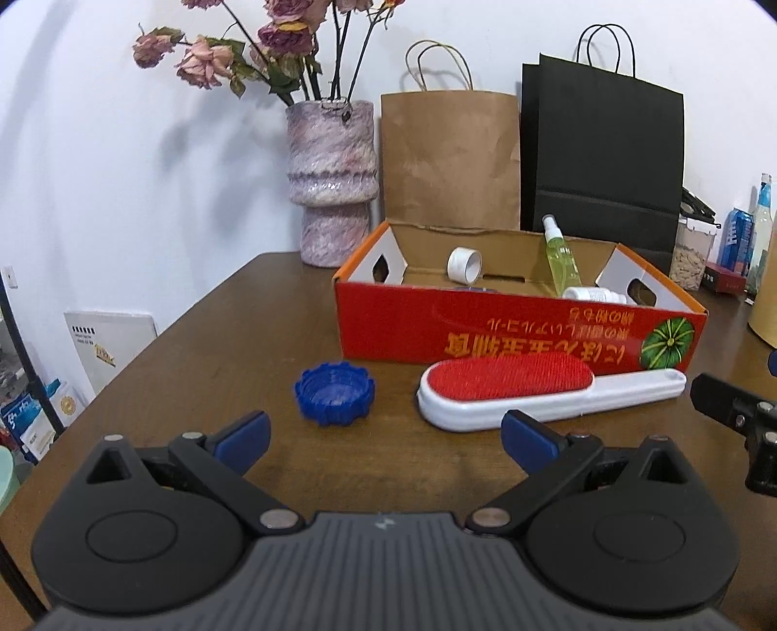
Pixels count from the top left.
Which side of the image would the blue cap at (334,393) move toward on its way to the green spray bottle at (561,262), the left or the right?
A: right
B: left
A: right
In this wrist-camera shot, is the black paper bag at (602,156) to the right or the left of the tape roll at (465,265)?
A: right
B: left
A: right
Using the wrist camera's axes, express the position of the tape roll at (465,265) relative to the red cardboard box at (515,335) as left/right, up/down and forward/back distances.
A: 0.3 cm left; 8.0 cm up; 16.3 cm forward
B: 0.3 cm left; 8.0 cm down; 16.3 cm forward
A: 0.3 cm left; 8.0 cm up; 16.3 cm forward
